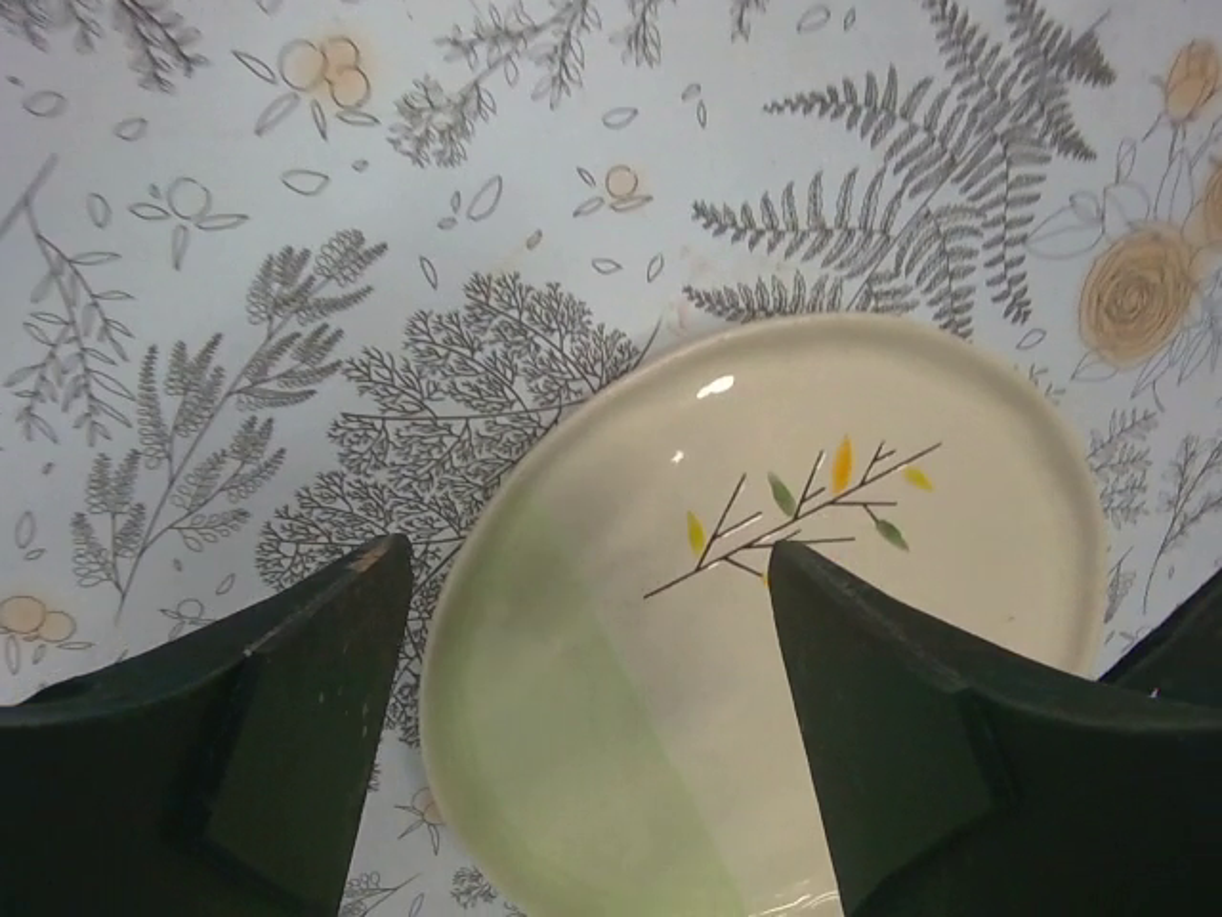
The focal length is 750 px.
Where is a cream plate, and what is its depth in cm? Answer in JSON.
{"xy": [617, 763], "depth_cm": 21.4}
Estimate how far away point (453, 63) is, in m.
0.16
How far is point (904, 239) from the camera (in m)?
0.20
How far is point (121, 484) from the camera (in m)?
0.17
